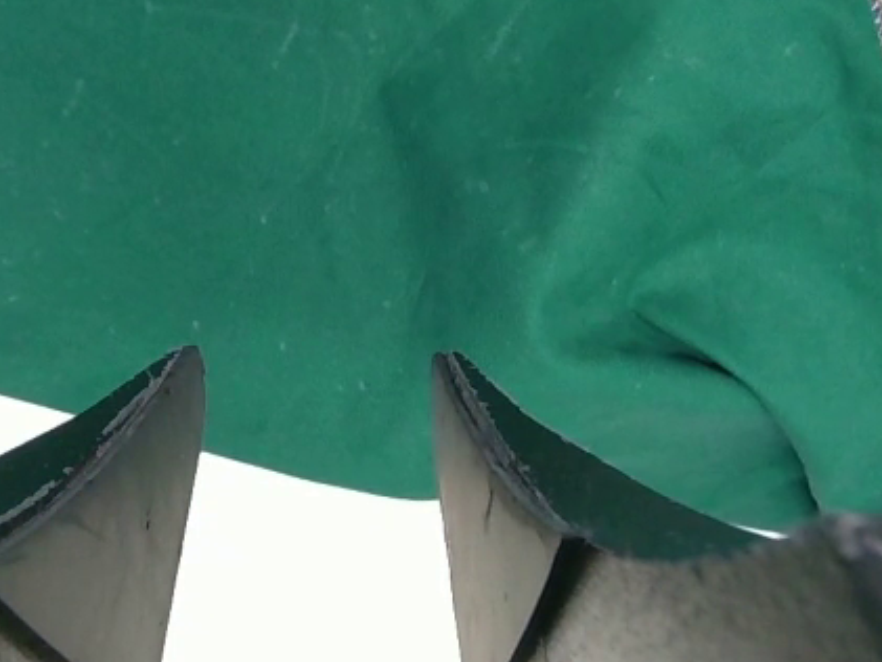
Counting only the direction the gripper points, the cloth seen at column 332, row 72 is ahead of the jaw tips by 5 inches.
